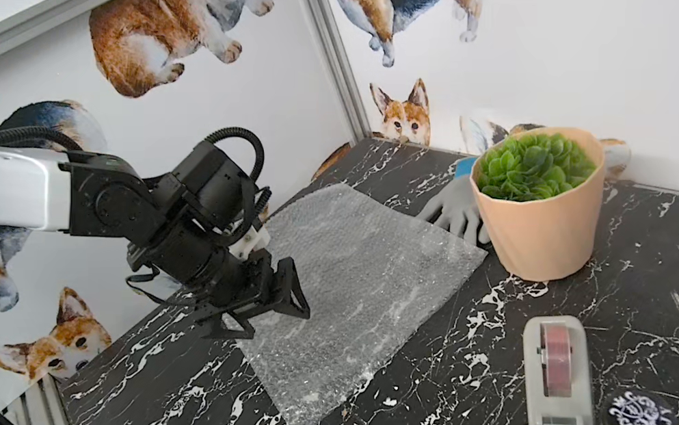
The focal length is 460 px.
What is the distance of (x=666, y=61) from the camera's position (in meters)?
0.54

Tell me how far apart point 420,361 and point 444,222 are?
0.22 meters

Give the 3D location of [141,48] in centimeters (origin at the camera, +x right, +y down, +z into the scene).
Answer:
(-31.4, -23.9, 79.3)

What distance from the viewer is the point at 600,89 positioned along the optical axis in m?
0.62

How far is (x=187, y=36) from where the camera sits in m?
0.83

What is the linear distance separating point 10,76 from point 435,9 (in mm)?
634

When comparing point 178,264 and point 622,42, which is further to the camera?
point 622,42

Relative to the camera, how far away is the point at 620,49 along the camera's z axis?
57.5 centimetres

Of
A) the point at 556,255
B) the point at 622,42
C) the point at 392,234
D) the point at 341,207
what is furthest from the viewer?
the point at 341,207

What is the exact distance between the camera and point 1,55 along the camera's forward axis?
2.267 feet

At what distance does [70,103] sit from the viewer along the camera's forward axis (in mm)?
750

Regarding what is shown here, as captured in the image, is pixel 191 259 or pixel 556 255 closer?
pixel 191 259

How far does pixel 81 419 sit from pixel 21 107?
43.4 centimetres

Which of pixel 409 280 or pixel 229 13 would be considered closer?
pixel 409 280

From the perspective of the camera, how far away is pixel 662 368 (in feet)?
1.30

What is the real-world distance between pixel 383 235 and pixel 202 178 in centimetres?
35.0

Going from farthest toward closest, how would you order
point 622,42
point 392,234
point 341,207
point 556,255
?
point 341,207
point 392,234
point 622,42
point 556,255

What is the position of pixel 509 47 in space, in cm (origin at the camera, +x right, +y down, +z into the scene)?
(25.4, -22.3, 69.7)

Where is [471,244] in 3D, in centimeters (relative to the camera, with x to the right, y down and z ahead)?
(17.7, 4.3, 60.3)

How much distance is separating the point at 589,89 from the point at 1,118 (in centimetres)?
82.8

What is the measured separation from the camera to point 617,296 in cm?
47.6

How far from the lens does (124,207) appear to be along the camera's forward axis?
403 millimetres

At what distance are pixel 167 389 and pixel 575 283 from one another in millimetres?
557
